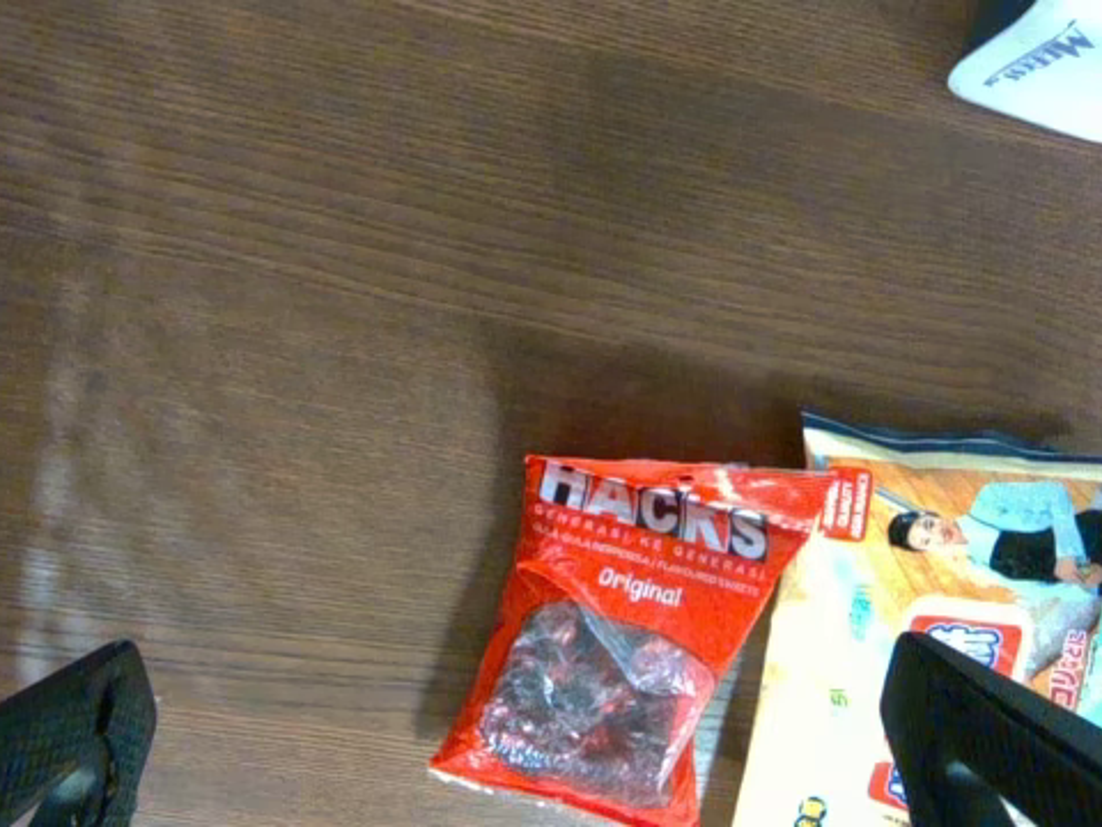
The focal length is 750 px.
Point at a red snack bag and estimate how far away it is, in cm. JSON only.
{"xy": [662, 540], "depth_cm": 27.6}
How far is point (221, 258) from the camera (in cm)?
27.8
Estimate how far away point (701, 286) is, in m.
0.295
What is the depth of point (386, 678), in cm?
30.7
